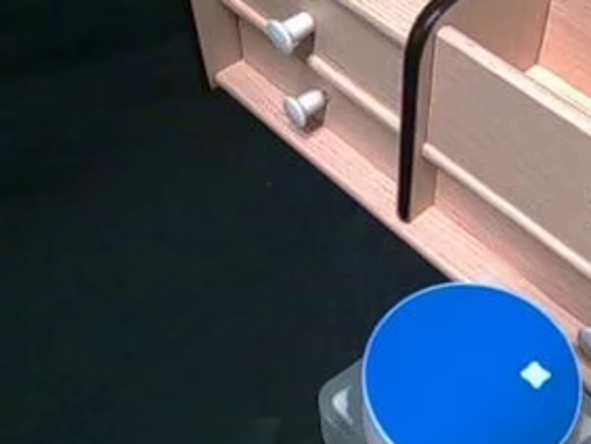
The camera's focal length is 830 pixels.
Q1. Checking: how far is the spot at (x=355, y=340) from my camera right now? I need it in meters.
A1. approx. 0.269 m

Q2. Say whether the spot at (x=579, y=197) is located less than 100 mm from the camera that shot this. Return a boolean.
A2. false

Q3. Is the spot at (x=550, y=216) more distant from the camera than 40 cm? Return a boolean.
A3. false

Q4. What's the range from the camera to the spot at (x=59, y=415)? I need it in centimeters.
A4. approx. 26.1 cm

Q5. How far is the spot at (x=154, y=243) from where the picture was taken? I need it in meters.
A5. approx. 0.298 m

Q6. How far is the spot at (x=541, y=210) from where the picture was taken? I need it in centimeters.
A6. approx. 23.1 cm

